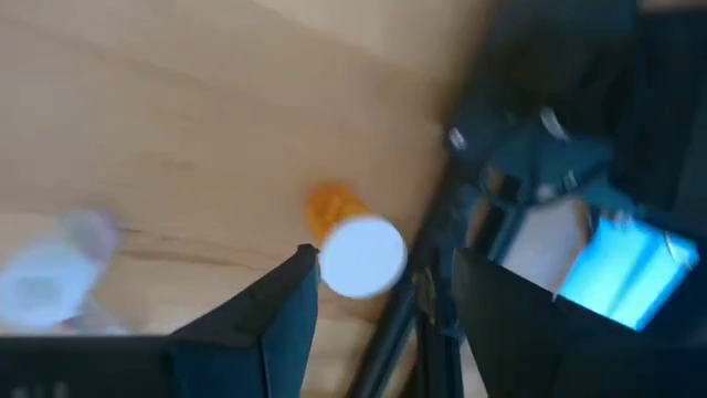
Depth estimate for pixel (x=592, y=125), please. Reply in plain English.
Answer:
Estimated at 7.2in.
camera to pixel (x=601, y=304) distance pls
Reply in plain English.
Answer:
Estimated at 13.4in.
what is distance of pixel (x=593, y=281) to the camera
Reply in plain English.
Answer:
It's roughly 13.4in from the lens.
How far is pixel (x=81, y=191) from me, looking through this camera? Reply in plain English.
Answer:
7.5in or so.
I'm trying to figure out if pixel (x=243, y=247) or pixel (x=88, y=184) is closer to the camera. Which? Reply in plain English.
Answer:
It's pixel (x=88, y=184).
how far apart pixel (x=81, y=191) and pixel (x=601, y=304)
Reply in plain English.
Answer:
16.8in
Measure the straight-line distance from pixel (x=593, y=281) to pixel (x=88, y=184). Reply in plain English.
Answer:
Just about 16.2in.
